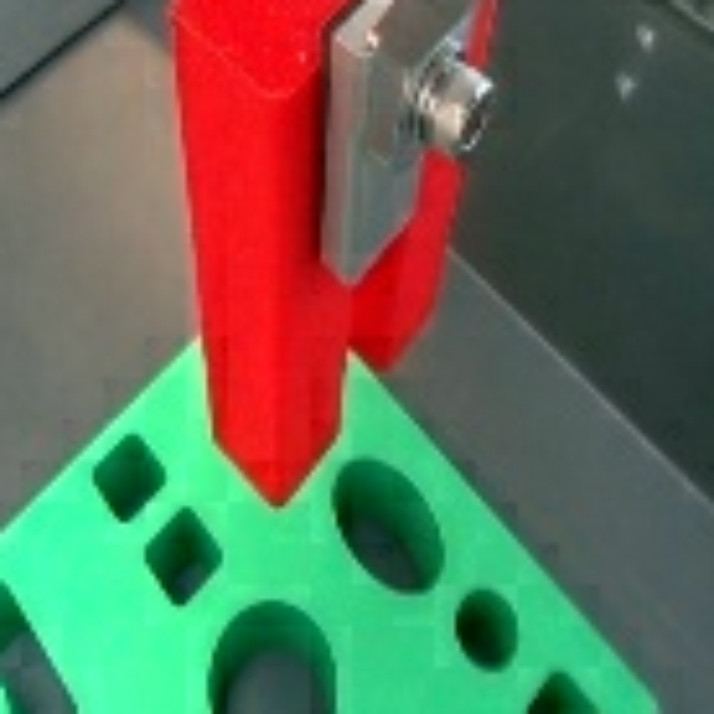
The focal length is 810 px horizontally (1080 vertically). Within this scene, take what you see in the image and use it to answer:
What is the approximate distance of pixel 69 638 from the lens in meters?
0.33

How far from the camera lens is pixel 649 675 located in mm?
400

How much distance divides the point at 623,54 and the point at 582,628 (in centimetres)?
18.9

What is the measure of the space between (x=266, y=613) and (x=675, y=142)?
0.24 metres

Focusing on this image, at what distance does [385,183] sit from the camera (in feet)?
0.43

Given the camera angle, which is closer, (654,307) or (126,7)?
(654,307)

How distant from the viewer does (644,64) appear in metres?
0.37

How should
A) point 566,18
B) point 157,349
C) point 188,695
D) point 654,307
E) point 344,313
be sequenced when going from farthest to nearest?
point 157,349, point 654,307, point 566,18, point 188,695, point 344,313

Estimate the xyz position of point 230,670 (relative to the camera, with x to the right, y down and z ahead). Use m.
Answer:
(-0.059, 0.108, 0.368)

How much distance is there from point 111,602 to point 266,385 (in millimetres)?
210

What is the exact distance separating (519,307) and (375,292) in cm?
29.6

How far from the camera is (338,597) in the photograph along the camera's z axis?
1.144 ft

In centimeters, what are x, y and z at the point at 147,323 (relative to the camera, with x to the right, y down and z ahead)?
(-12.0, -1.4, 45.2)

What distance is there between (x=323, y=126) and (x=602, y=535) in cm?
34.2

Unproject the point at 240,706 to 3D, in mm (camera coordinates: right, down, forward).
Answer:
(-54, 121, 371)

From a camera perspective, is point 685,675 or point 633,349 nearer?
point 685,675

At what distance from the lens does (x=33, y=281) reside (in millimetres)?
456

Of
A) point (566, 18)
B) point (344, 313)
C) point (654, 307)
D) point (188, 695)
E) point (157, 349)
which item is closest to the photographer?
point (344, 313)

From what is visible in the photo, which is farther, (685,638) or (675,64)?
(685,638)

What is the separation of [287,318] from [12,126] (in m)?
0.43

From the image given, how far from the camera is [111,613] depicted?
0.34m

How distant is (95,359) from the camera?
440 mm

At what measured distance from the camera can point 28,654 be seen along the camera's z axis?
1.204ft
